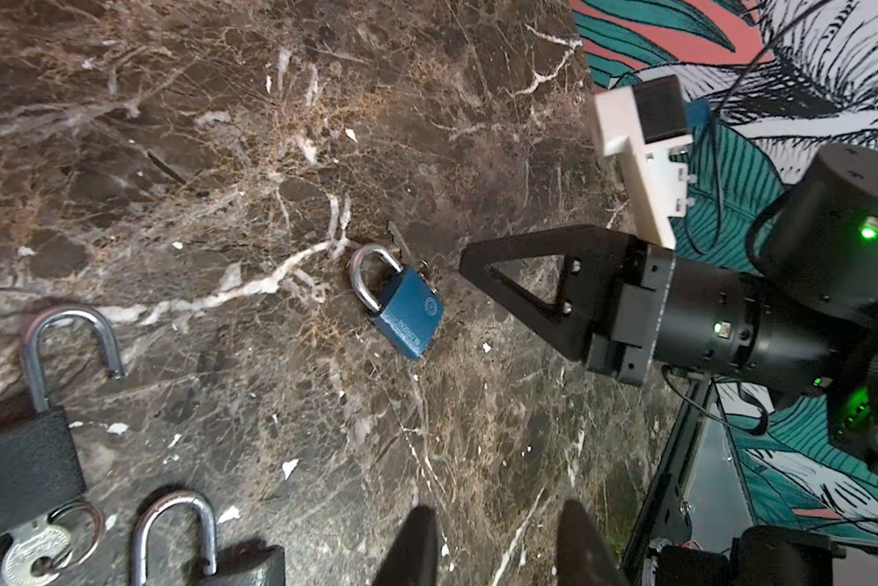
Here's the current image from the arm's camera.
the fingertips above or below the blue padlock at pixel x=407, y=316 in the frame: below
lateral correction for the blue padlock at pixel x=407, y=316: left
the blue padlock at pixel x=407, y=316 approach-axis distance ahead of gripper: 0.17 m
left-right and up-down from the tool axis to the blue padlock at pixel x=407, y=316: left 0.04 m; down 0.07 m
